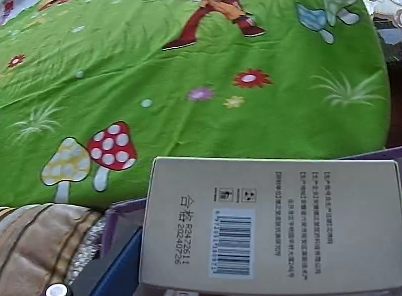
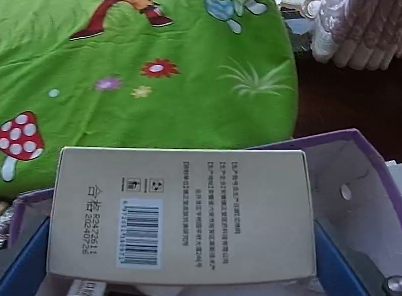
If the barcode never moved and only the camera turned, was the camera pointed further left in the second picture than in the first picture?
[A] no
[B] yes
A

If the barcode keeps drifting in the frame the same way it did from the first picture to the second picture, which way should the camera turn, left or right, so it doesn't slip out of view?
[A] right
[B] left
B

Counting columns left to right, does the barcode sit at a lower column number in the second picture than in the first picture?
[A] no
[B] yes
B

